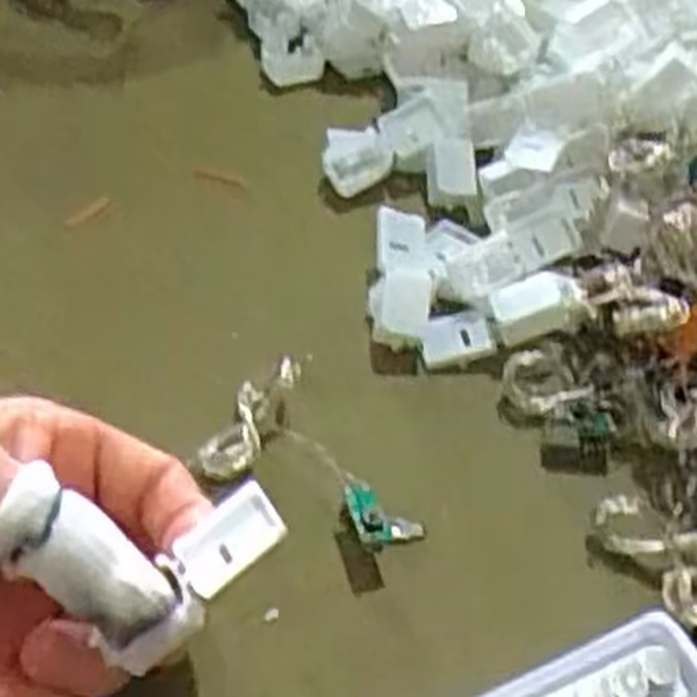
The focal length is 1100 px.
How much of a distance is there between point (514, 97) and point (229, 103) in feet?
0.405

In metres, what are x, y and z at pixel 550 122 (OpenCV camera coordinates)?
(0.081, -0.091, 0.439)

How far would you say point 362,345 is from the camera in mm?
402

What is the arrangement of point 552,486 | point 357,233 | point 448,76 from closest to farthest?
point 552,486, point 357,233, point 448,76

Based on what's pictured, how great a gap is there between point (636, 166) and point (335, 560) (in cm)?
18.8

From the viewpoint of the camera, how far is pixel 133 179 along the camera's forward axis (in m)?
0.448

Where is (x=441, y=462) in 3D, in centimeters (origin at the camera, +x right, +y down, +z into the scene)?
(3.2, 3.9, 38.0)

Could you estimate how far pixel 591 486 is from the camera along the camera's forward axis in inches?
14.84

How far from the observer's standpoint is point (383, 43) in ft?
1.595

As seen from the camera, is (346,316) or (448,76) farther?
(448,76)

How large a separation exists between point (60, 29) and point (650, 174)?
28.2 centimetres

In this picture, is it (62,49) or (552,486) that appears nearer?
(552,486)

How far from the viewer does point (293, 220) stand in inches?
17.27

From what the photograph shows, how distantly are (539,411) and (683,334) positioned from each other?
5.6 centimetres

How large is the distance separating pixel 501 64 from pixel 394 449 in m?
0.184

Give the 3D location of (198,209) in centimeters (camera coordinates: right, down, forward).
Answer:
(-6.0, -5.6, 44.3)

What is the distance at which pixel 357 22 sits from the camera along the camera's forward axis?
1.607 ft

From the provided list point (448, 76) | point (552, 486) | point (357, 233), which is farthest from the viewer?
point (448, 76)

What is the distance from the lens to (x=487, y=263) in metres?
0.413

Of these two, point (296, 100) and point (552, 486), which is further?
point (296, 100)

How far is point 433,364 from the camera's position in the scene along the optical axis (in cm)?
39.9

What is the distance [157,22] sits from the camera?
516mm

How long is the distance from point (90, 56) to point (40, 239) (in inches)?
4.67
